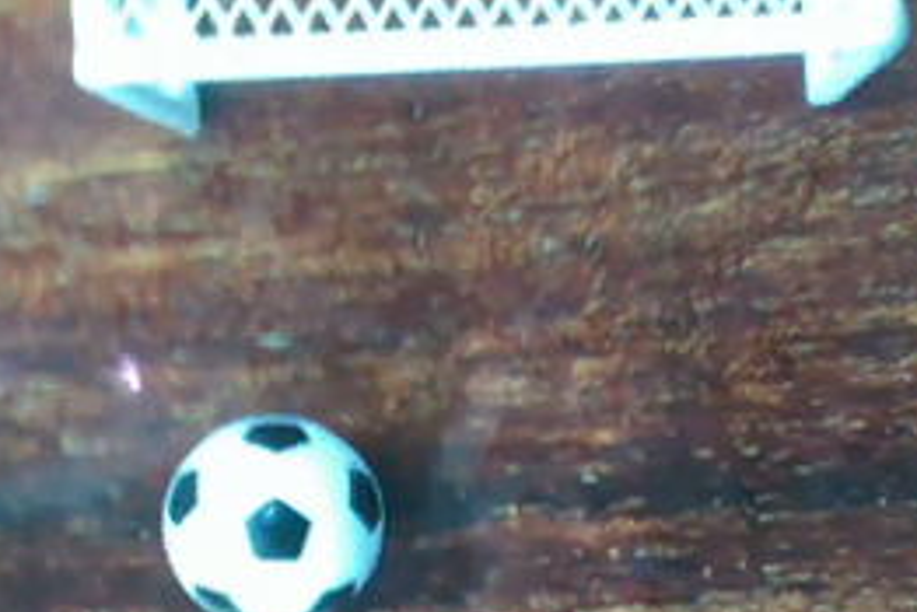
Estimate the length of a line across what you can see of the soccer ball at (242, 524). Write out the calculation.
Real size ≈ 3.6 cm
Endpoints: (162, 524), (383, 524)
Size in pixels = 383 - 162 = 221 px
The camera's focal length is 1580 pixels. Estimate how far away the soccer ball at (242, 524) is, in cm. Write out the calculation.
Depth = focal length × real size / size in pixels = 1580 × 3.6 / 221 = 25.7 cm
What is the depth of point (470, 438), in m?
0.283
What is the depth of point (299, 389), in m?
0.280
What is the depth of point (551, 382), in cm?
28.2
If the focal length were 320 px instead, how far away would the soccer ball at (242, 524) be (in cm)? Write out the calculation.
Depth = focal length × real size / size in pixels = 320 × 3.6 / 221 = 5.2 cm
